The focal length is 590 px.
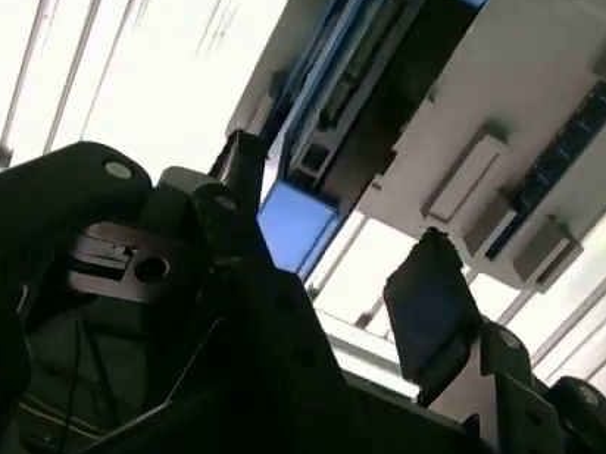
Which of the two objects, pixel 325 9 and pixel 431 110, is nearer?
pixel 325 9

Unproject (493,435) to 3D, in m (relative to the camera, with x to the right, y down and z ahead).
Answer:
(0.029, 0.032, 0.087)

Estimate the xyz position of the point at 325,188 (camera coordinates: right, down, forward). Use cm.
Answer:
(0.6, -1.1, 16.6)

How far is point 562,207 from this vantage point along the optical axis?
1.087 ft

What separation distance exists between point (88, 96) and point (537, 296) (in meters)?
0.293

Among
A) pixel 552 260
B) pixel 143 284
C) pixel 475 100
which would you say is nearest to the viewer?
pixel 143 284

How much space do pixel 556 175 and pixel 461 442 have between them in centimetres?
23.8

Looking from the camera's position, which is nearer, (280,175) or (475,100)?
(280,175)

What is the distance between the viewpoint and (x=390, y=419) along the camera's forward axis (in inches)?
3.44

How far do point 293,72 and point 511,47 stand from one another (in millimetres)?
108

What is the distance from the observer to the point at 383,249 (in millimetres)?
356

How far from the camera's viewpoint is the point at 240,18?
29.4 centimetres

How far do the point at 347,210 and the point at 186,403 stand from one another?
0.333ft

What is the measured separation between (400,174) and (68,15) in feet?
0.626

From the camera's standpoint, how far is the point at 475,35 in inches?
11.30

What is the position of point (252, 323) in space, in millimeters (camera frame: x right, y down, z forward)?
(-7, 14, 81)

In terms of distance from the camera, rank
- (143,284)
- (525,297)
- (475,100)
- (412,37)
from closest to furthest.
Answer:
(143,284) < (412,37) < (475,100) < (525,297)

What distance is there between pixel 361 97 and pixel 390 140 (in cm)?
1.4

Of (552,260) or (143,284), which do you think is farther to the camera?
(552,260)

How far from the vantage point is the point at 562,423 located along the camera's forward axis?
109 millimetres

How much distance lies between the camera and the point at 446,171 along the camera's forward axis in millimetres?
321

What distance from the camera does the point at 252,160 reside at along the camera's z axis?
138 mm

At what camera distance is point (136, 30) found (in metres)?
0.299
